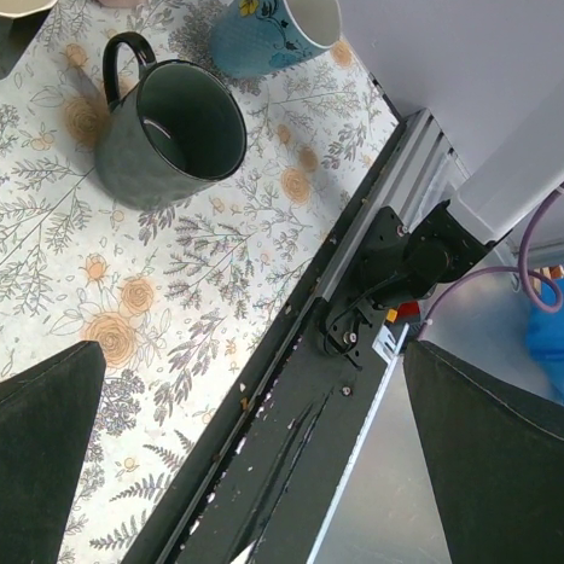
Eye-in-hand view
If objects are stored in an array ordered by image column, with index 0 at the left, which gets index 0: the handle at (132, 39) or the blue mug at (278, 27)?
the handle

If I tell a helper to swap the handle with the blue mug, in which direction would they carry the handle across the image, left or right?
right

